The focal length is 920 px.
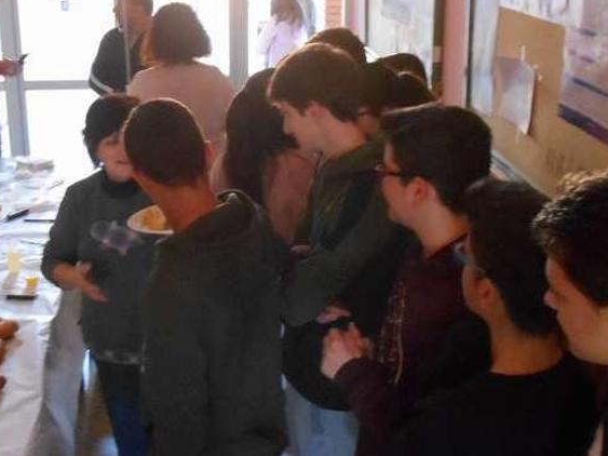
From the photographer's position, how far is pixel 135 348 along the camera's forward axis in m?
2.22

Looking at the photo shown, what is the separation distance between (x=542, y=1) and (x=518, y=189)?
124 cm

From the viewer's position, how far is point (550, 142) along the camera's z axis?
235cm

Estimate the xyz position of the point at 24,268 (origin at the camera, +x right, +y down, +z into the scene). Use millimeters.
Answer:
(-885, 128, 2875)

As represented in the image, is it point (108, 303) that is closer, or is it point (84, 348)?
point (108, 303)

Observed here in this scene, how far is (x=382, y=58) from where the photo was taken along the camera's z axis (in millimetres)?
2582

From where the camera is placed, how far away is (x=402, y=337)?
152 centimetres

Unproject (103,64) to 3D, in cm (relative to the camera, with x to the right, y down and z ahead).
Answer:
(-102, -83, 462)

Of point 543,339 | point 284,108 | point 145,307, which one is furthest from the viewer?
point 284,108

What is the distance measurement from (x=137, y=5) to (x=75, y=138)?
2.63m

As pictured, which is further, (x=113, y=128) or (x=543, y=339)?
(x=113, y=128)

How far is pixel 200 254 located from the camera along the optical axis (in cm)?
160

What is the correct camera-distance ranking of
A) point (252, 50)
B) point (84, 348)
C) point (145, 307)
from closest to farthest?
point (145, 307)
point (84, 348)
point (252, 50)

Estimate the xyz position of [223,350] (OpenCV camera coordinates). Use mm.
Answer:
(-148, 224, 1668)

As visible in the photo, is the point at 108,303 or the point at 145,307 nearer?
the point at 145,307

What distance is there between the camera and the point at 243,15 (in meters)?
6.10

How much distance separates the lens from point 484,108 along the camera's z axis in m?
2.99

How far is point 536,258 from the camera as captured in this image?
1.25 metres

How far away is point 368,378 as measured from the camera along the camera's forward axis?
1.50 m

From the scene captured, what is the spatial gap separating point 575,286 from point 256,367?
84 cm

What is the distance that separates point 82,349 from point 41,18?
396cm

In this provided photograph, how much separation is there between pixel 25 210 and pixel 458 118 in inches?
89.6

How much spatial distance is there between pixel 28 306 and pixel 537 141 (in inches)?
58.7
